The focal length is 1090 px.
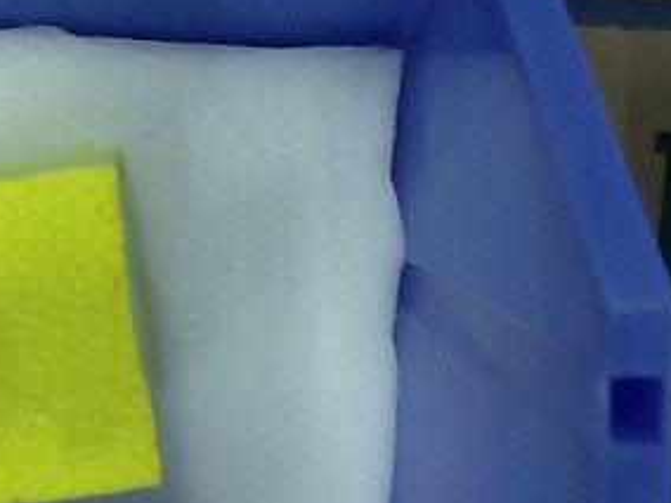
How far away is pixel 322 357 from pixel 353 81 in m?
0.07

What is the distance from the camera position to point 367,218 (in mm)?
267

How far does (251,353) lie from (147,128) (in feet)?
0.20

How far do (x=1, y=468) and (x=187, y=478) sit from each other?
0.07 m

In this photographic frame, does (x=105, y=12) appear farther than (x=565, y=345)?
Yes

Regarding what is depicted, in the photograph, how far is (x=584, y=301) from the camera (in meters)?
0.17

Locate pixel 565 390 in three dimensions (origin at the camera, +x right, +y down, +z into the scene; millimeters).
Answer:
(36, 22, 181)

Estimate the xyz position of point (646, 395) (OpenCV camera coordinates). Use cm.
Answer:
(4.5, 2.1, 17.0)

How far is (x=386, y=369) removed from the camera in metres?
0.27

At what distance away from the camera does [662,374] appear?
17.0 cm

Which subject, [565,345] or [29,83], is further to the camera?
[29,83]

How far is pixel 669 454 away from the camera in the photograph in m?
0.17

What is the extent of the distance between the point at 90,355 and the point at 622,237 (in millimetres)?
94

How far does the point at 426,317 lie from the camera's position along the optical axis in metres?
0.25

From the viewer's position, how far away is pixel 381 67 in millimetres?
263

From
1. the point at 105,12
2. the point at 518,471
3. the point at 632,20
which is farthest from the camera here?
the point at 632,20

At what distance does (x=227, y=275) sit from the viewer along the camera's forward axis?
0.26m

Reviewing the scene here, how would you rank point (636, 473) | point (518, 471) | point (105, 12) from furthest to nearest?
point (105, 12) → point (518, 471) → point (636, 473)

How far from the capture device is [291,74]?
0.853ft

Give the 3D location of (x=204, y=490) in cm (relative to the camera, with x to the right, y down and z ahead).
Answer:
(-3.2, 5.8, 26.8)

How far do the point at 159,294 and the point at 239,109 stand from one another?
0.05 metres

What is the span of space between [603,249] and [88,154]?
4.98 inches
